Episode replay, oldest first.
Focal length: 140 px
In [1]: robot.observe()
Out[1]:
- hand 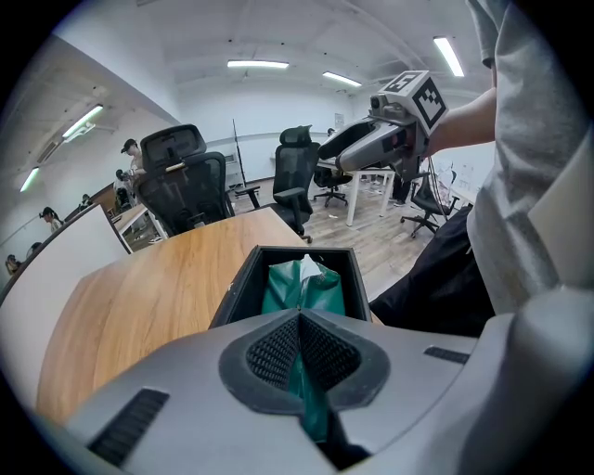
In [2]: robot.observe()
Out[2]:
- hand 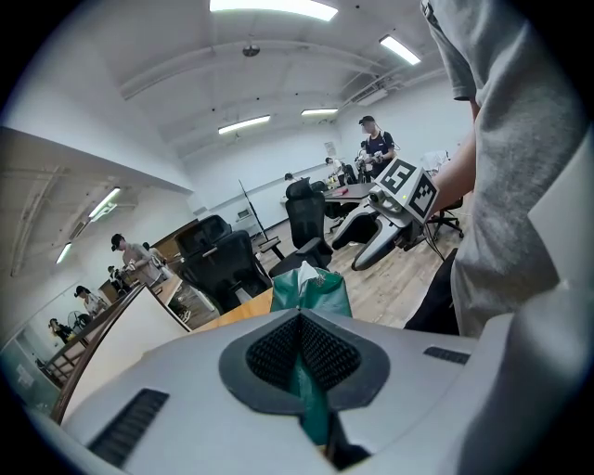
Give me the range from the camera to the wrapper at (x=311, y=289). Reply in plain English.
13.3 centimeters or so.

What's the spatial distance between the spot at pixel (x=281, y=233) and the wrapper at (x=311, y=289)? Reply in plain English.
Estimated: 391.2 centimeters.

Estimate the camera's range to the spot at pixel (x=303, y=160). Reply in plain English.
Estimated at 449.2 centimeters.

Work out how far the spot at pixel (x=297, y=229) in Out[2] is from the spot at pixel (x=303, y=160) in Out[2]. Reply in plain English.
Somewhere around 398.5 centimeters.

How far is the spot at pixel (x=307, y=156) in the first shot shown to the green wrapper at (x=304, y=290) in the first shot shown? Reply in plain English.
Approximately 116.1 centimeters.

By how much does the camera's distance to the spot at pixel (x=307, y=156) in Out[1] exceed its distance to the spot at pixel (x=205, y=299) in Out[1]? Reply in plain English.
That's about 82.4 centimeters.

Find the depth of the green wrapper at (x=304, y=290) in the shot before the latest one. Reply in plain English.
13.4 centimeters, roughly.

